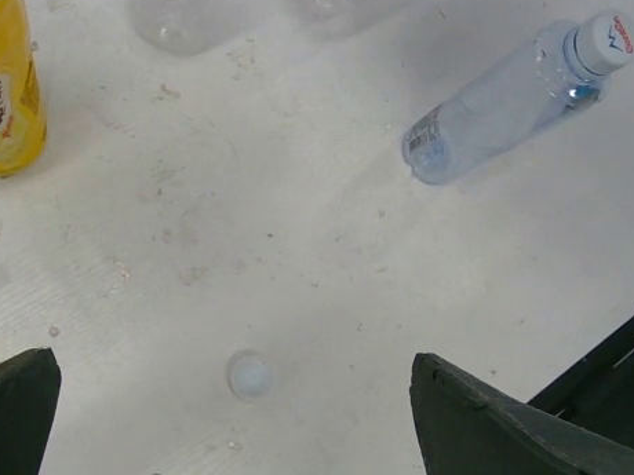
Operator: gripper has to go right for the bottle located at (546, 81)? Write 1 for yes and 0 for no.
Robot: 1
Operator: If you want to line up with the white cap located at (607, 36), is it a left or a right move?
Robot: Right.
Operator: Along the direction of approach, how far does the bottle located at (546, 81) lie ahead of the tips?
Robot: Approx. 23 centimeters.
Operator: distance from camera to the white cap located at (607, 36)?
Robot: Approx. 31 centimeters.
